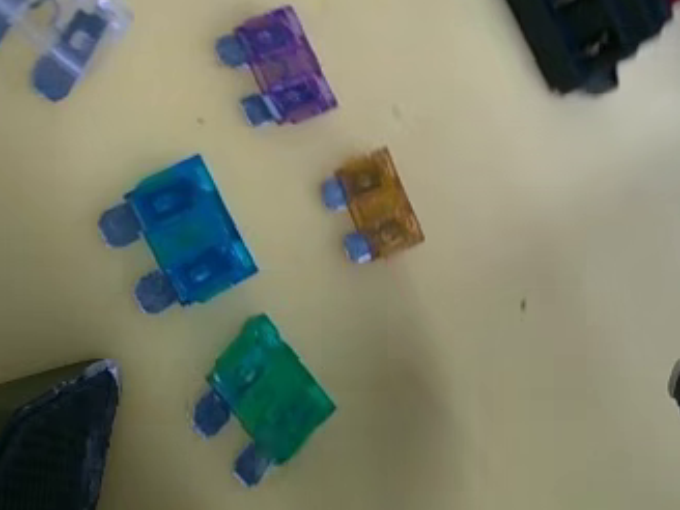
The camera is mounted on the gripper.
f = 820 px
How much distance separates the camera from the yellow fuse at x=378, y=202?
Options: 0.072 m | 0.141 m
0.141 m
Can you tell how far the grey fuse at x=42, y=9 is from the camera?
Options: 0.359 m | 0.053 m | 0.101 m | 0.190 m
0.101 m
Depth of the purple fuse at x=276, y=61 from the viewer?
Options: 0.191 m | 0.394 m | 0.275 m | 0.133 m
0.133 m
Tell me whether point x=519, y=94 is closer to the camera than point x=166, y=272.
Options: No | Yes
No
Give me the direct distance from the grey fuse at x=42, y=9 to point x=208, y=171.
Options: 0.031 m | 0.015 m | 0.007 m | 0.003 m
0.031 m
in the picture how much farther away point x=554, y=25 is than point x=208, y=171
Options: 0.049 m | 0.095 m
0.095 m
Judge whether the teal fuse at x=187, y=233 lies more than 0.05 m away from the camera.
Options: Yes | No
Yes
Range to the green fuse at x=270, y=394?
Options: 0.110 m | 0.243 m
0.110 m
